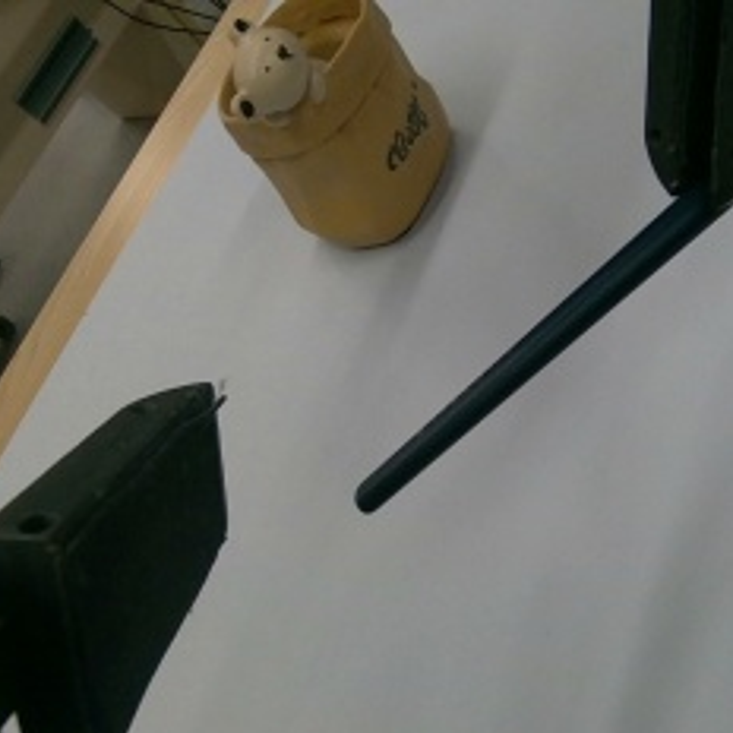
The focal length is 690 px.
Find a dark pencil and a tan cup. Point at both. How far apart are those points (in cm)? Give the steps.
Dark pencil: at (538, 339), depth ≈ 12.8 cm
Tan cup: at (339, 131), depth ≈ 25.9 cm
Offset in the image plane ≈ 10.3 cm
Depth offset = 25.9 - 12.8 = 13.1 cm
Distance = √(offset in the image plane² + depth offset²) = √(10.3² + 13.1²) = 16.7 cm
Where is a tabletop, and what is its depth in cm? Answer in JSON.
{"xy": [586, 601], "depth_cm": 20.0}
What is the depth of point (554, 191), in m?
0.274
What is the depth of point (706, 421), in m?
0.206
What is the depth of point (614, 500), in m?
0.209
